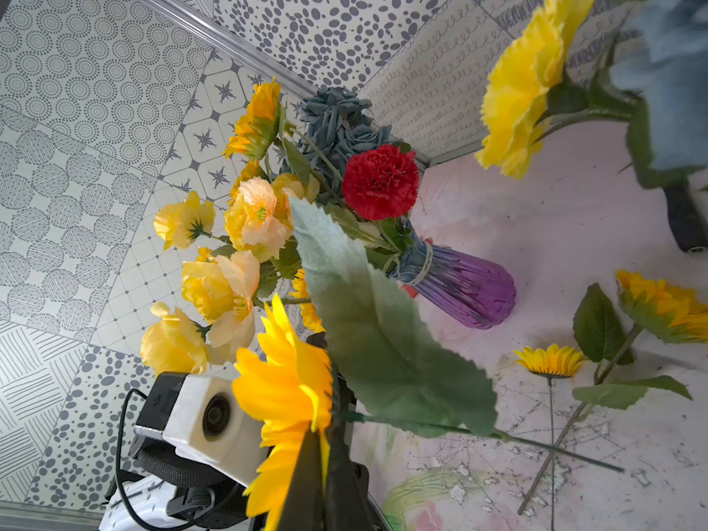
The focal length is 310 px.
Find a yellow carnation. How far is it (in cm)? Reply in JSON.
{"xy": [528, 69], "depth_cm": 13.5}
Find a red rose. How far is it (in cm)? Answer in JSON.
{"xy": [379, 187], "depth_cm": 28.4}
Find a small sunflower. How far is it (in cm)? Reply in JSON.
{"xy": [664, 309], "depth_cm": 28.3}
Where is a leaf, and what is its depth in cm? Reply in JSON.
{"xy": [599, 334], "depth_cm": 34.3}
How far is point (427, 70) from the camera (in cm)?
57.4
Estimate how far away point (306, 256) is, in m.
0.125
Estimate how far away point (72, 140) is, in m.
0.614
